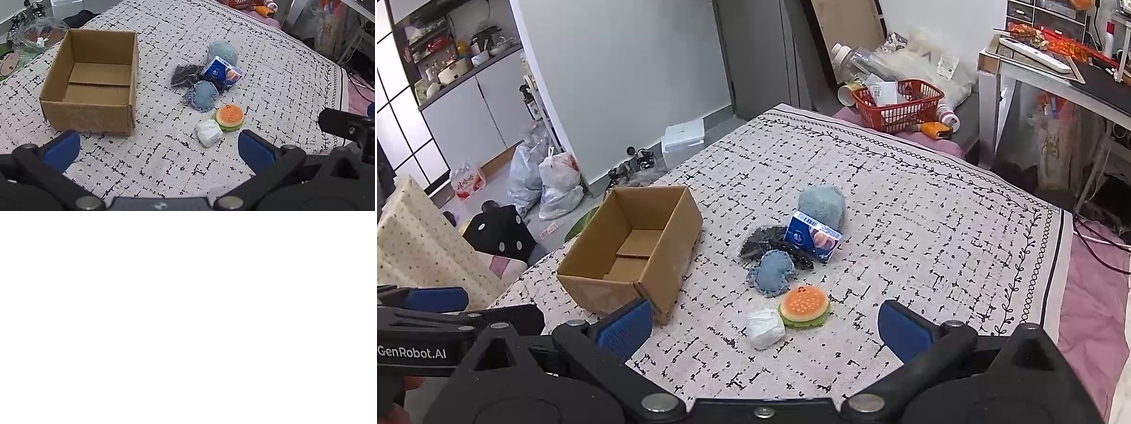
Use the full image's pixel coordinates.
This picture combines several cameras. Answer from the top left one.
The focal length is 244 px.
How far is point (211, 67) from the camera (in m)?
0.511
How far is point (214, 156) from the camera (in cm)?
41.8
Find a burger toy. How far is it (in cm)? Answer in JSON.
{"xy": [229, 117], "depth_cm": 44.6}
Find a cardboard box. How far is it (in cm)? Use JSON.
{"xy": [92, 81], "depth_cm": 51.9}
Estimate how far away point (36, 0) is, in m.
1.415
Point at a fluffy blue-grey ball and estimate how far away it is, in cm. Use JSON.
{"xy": [223, 52], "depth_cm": 53.0}
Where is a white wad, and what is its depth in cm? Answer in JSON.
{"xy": [208, 132], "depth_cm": 42.2}
